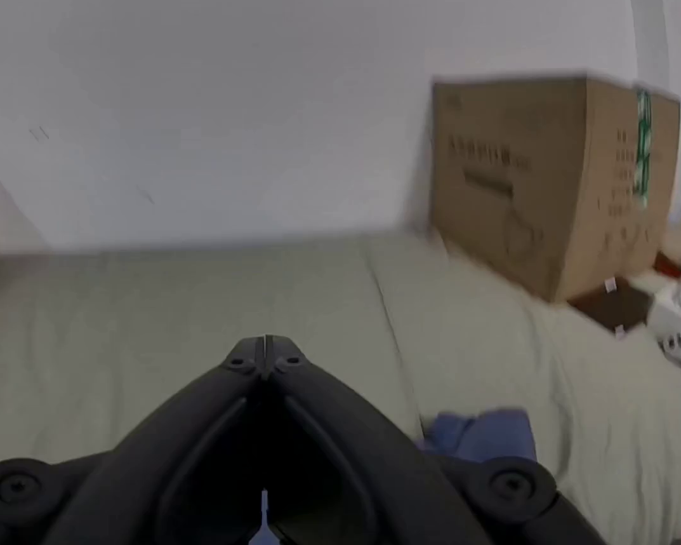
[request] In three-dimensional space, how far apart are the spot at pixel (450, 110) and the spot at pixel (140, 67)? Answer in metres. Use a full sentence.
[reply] The segment joining the spot at pixel (450, 110) and the spot at pixel (140, 67) has a length of 0.936 metres.
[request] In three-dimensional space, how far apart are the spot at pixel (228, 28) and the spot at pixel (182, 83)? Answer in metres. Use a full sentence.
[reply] The segment joining the spot at pixel (228, 28) and the spot at pixel (182, 83) has a length of 0.209 metres.
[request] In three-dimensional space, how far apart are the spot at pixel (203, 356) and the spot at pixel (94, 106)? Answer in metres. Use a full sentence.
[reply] The segment joining the spot at pixel (203, 356) and the spot at pixel (94, 106) has a length of 0.788 metres.
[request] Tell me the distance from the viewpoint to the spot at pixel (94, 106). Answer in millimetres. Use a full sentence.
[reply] The spot at pixel (94, 106) is at a depth of 778 millimetres.
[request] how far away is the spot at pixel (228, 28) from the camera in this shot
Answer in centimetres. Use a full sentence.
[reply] In this image, the depth of the spot at pixel (228, 28) is roughly 80.7 centimetres.
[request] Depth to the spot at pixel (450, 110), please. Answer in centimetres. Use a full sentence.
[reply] From where the picture was taken, the spot at pixel (450, 110) is about 101.2 centimetres away.
